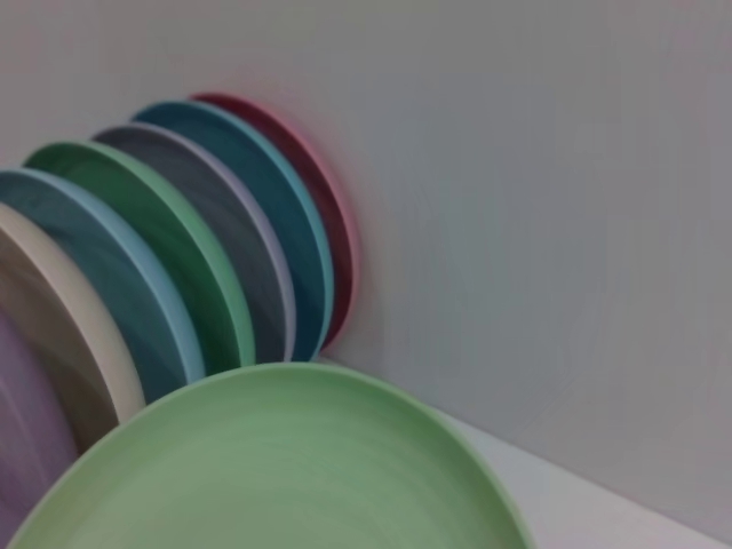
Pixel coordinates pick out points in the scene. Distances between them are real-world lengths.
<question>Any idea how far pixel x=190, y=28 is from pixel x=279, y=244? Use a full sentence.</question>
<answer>Measured point to point, pixel x=190, y=28 and pixel x=279, y=244 are 171 mm apart.</answer>
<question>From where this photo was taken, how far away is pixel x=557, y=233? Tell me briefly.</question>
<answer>Pixel x=557, y=233 is at a depth of 377 mm.</answer>
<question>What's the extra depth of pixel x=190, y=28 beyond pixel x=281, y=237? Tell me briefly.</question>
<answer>The range offset of pixel x=190, y=28 beyond pixel x=281, y=237 is 60 mm.</answer>
